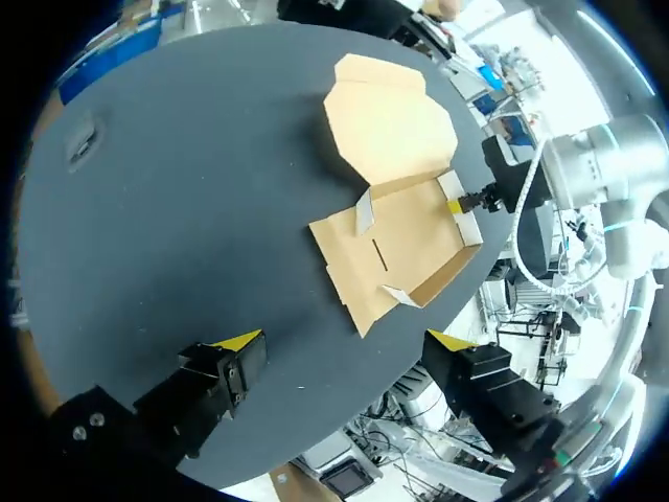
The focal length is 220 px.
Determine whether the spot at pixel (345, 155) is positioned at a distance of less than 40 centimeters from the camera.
yes
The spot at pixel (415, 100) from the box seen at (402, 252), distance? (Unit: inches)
~9.5 inches
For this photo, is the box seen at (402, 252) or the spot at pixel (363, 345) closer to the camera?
the spot at pixel (363, 345)
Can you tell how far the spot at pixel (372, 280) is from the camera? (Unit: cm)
~27.0 centimeters
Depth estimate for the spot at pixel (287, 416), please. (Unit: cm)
~19.9 centimeters
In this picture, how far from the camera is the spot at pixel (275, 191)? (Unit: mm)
~224 millimeters
